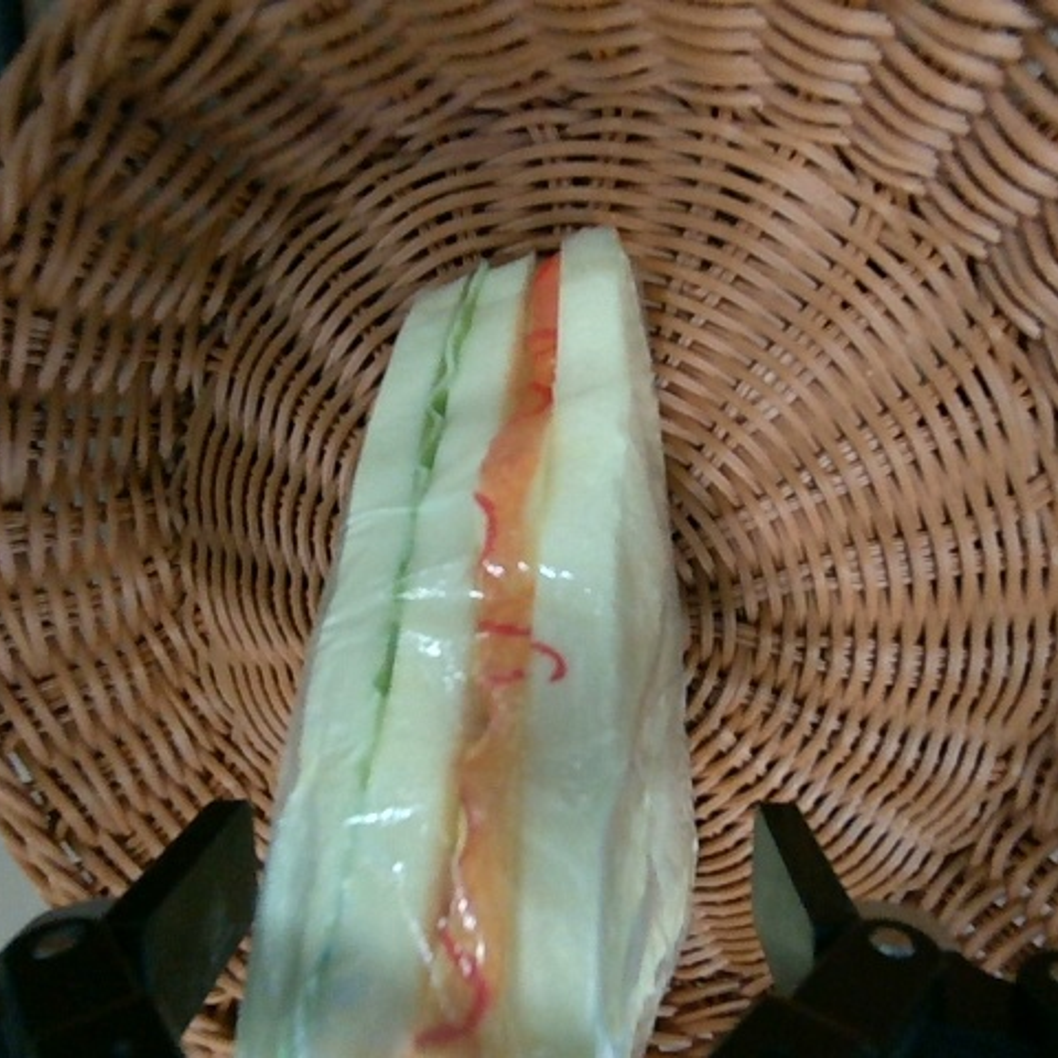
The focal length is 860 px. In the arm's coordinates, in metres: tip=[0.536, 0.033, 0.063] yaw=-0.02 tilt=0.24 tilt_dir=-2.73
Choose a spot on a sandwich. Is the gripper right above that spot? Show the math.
Sandwich: at (505, 730)
Where the gripper would land: (566, 701)
Gap right in the picture ≈ 0.009 m, after correcting for the viewing angle (in raw pixels, the point is left of the landing spot)
Gap up in the picture ≈ 0.035 m, after correcting for the viewing angle (in raw pixels, the point is below the landing spot)
Picture right, in the arm's axes = (cos(yaw), sin(yaw)) = (cos(-0.02), sin(-0.02)) = (1.000, -0.020)
Picture up, in the arm's axes = (-sin(yaw), cos(yaw)) = (0.020, 1.000)
Move = gap right × picture right + gap up × picture up = 0.009 × (1.000, -0.020) + 0.035 × (0.020, 1.000) = (0.010, 0.035) m
Target = tip + move = (0.536, 0.033) + (0.010, 0.035) = (0.546, 0.068) m
Length of the move = √(0.010² + 0.035²) = 0.036 m
Lined up (within 0.02 m)? 0.036 ≥ 0.02, so no
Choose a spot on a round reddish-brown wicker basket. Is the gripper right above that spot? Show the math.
Round reddish-brown wicker basket: at (920, 441)
Where the gripper would land: (566, 701)
Gap right in the picture ≈ 0.077 m
Gap up in the picture ≈ 0.066 m
Picture right, in the arm's axes = (cos(yaw), sin(yaw)) = (cos(-0.02), sin(-0.02)) = (1.000, -0.020)
Picture up, in the arm's axes = (-sin(yaw), cos(yaw)) = (0.020, 1.000)
Move = gap right × picture right + gap up × picture up = 0.077 × (1.000, -0.020) + 0.066 × (0.020, 1.000) = (0.078, 0.064) m
Target = tip + move = (0.536, 0.033) + (0.078, 0.064) = (0.614, 0.097) m
Length of the move = √(0.078² + 0.064²) = 0.101 m
Lined up (within 0.02 m)? 0.101 ≥ 0.02, so no
